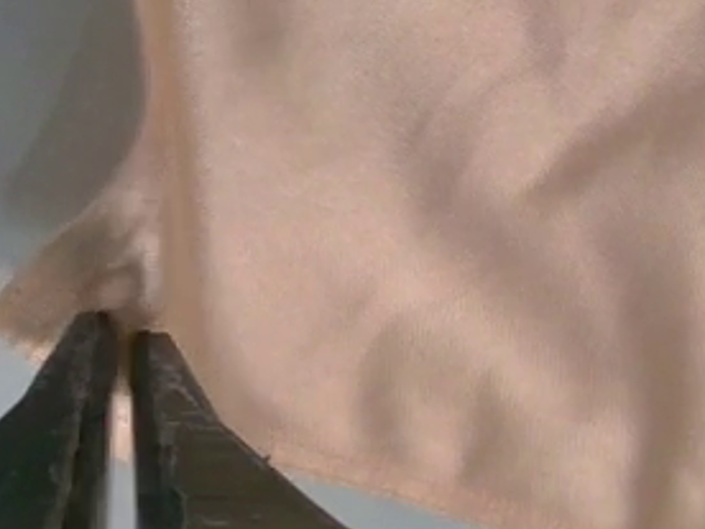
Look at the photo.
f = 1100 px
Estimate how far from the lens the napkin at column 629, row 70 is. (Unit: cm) 18.5 cm
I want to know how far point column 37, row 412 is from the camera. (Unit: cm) 10.7 cm
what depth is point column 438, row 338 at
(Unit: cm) 19.8 cm
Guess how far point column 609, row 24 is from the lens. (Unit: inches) 7.0 in
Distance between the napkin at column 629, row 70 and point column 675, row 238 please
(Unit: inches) 1.4 in
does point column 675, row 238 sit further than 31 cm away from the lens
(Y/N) N
